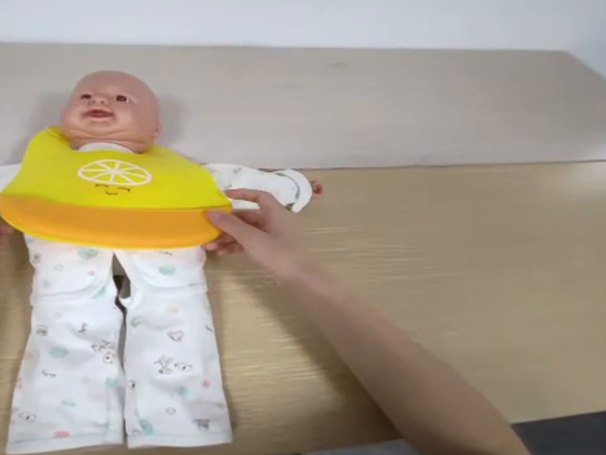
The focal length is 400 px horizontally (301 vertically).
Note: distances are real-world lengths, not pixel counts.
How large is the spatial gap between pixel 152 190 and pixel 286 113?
0.346 meters

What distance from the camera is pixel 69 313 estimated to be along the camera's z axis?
294 mm

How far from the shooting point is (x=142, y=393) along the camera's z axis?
0.284 m

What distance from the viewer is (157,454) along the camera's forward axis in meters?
0.295

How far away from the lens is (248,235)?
36.5cm

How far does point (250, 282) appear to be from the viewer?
0.436m

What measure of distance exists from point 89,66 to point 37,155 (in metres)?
0.325

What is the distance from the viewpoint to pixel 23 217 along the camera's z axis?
0.290 m

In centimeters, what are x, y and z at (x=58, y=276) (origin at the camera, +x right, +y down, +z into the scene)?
(-20.2, 5.4, 29.5)

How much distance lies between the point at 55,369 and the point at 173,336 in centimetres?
10.1

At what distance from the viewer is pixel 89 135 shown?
376 millimetres

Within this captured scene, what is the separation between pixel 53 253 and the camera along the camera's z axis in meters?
0.304

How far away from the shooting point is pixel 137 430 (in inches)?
10.89

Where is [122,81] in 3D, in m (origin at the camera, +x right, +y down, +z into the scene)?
(-0.196, -0.215, 0.414)

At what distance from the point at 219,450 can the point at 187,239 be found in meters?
0.235

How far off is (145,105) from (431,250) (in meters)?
0.391

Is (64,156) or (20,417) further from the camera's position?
(64,156)

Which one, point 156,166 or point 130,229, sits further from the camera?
point 156,166

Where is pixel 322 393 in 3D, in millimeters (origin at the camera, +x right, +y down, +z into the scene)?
(14, 200, 392)

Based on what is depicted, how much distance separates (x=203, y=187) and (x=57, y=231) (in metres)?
0.165
